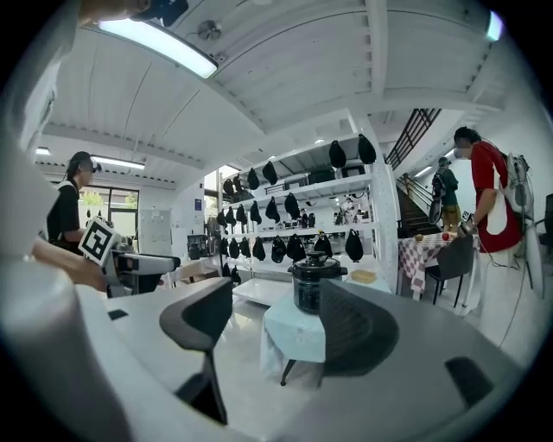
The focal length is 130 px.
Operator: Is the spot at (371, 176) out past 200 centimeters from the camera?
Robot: No
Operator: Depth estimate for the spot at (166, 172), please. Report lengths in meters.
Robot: 3.10 meters
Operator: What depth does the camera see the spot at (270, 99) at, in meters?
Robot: 1.55 meters
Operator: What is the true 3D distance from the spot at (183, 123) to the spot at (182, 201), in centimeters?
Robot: 329 centimeters
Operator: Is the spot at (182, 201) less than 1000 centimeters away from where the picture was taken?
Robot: Yes
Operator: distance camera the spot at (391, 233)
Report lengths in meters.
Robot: 0.86 meters
